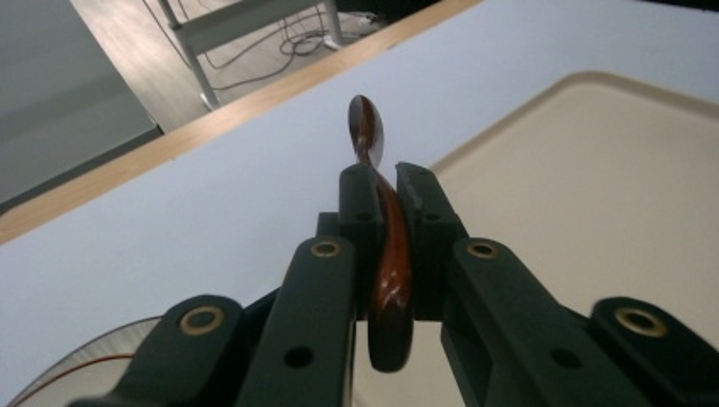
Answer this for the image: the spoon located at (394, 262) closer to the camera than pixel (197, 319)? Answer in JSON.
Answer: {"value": false}
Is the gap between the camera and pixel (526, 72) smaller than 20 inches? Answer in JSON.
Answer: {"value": true}
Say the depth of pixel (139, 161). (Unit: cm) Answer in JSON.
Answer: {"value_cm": 44.0}
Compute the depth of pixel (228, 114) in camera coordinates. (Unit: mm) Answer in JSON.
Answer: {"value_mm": 483}
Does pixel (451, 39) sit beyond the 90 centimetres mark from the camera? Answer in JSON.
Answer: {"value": false}
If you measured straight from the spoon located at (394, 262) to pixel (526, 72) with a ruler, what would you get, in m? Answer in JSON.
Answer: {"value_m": 0.400}
